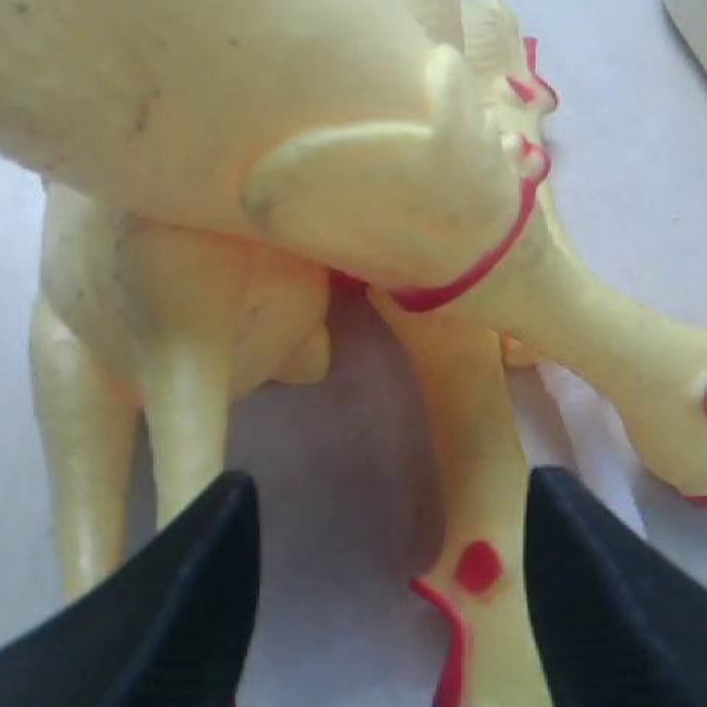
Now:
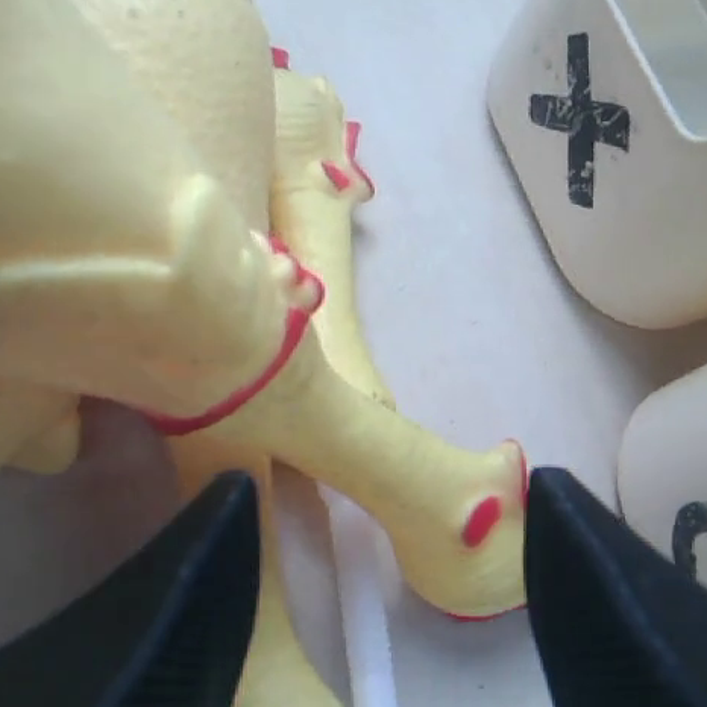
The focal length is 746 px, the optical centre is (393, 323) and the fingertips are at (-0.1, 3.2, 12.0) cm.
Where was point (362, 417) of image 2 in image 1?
[590, 289]
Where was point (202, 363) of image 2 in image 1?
[458, 223]
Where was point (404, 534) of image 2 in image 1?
[637, 412]
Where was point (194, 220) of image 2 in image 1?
[447, 82]
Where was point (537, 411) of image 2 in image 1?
out of view
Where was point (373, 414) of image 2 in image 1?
[601, 289]
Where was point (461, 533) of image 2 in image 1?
[700, 403]
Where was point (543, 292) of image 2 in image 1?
out of view
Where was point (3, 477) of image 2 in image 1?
[269, 389]
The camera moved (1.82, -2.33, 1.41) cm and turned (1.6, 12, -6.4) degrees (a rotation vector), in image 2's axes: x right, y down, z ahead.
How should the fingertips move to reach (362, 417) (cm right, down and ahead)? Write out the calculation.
In image 1: (590, 289)
Lens distortion: small
With the camera's turn undone = (590, 289) rotated by (-1.6, -12, 6.4) degrees = (431, 324)
Shift in y = 324 − 417 = -93 px
Pixels from centre = 324 − 323 = 1 px
Depth = (focal length × move down − pixels from centre × move ahead) / shift = (746 × (-2.33) − 1 × 1.41) / (-93) = (-1738.18 − 1.41) / (-93) = -1739.59 / (-93) = 18.7 cm
Right of the camera = (x − centre x) × depth / focal length = (362 − 393) × 18.7 / 746 = -0.8 cm
Down from the camera = (y − centre y) × depth / focal length = (417 − 323) × 18.7 / 746 = 2.4 cm
Offset = (right, down, depth) − fingertips = (-0.8, 2.4, 18.7) − (-0.1, 3.2, 12.0) = (-0.7, -0.8, 6.7) cm
Between the fingers? no
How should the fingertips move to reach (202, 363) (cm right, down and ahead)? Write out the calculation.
In image 1: (458, 223)
Lens distortion: small
With the camera's turn undone = (458, 223) rotated by (-1.6, -12, 6.4) degrees = (311, 243)
Shift in y = 243 − 363 = -120 px
Pixels from centre = 243 − 323 = -80 px
Depth = (focal length × move down − pixels from centre × move ahead) / shift = (746 × (-2.33) − (-80) × 1.41) / (-120) = (-1738.18 − (-112.8)) / (-120) = -1625.38 / (-120) = 13.5 cm
Right of the camera = (x − centre x) × depth / focal length = (202 − 393) × 13.5 / 746 = -3.5 cm
Down from the camera = (y − centre y) × depth / focal length = (363 − 323) × 13.5 / 746 = 0.7 cm
Offset = (right, down, depth) − fingertips = (-3.5, 0.7, 13.5) − (-0.1, 3.2, 12.0) = (-3.4, -2.5, 1.5) cm
Between the fingers? no
